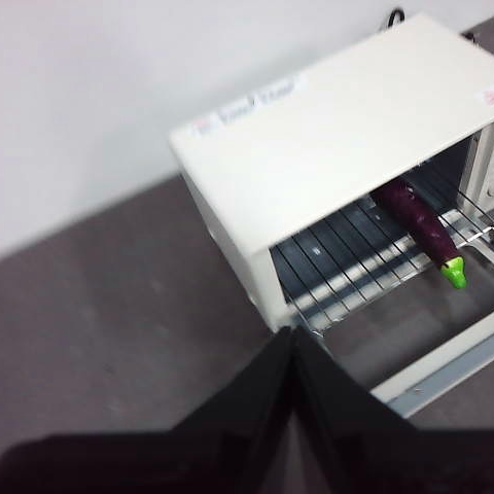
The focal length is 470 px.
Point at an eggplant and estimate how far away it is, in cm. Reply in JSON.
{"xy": [397, 200], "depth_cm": 53.2}
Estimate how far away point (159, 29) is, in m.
0.625
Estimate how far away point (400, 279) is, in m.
0.571
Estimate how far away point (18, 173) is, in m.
0.664
